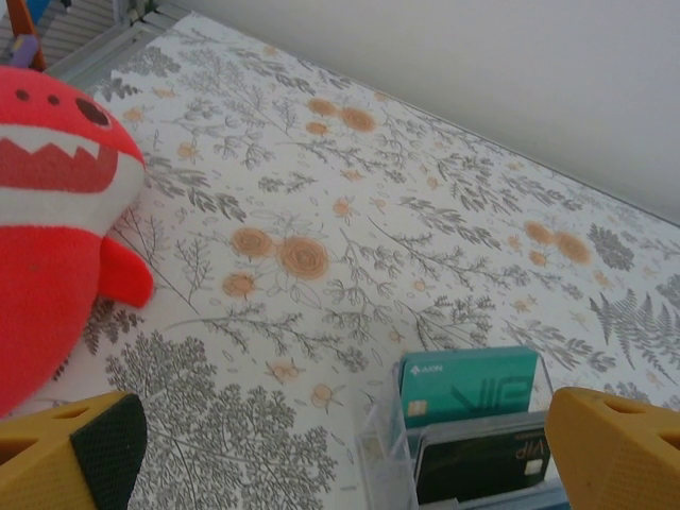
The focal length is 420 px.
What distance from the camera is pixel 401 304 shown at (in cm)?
32.5

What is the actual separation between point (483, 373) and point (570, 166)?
0.46 metres

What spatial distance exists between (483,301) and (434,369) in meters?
0.15

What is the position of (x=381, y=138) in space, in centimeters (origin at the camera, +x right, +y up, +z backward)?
(5.0, 12.4, -44.6)

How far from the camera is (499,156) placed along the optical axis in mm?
497

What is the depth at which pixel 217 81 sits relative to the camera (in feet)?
1.38

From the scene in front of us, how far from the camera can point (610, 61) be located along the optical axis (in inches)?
18.66

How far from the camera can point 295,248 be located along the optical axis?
327 mm

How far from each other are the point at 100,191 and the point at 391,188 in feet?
0.83

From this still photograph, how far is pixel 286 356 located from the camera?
0.895 feet

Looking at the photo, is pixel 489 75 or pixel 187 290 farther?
pixel 489 75

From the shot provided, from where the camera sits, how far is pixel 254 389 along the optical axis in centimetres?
25.4

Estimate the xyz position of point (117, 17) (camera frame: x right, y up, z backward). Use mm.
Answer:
(-257, 280, -487)

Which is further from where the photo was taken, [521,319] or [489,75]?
[489,75]

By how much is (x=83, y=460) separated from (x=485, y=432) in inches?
7.69

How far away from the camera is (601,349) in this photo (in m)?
0.36

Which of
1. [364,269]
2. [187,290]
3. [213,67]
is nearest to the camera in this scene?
[187,290]
